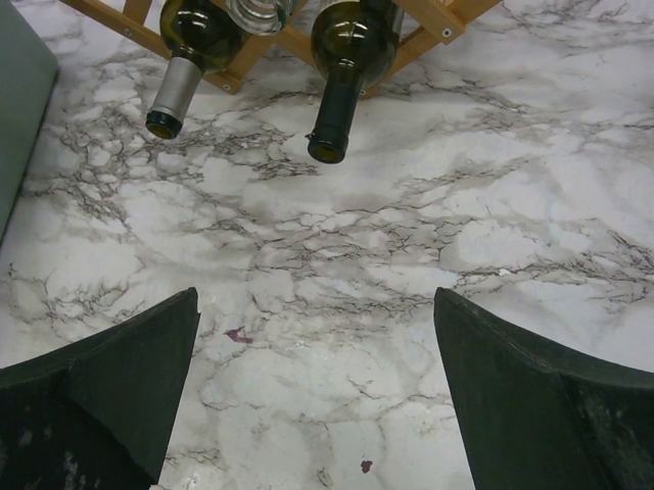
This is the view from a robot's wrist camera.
Input: How far does the camera sit from pixel column 245, row 433?
a. 188 mm
b. 320 mm
c. 545 mm
Output: b
Input: Q: distance between pixel column 531, row 345 and pixel column 284, row 402?
a. 549 mm
b. 269 mm
c. 131 mm
Output: b
Input: Which one is closer to the lens, pixel column 531, row 345 or pixel column 2, row 209, in this image?
a. pixel column 531, row 345
b. pixel column 2, row 209
Output: a
Input: Pixel column 155, row 106 is how far from the camera?
a. 335 mm
b. 238 mm
Output: a
Input: What depth would a depth sensor at the camera report for pixel column 284, row 402?
a. 683 mm
b. 324 mm
c. 153 mm
d. 1441 mm
Output: b
Input: How far off is pixel column 293, row 48 from whoever took this picture?
a. 657 mm
b. 367 mm
Output: b
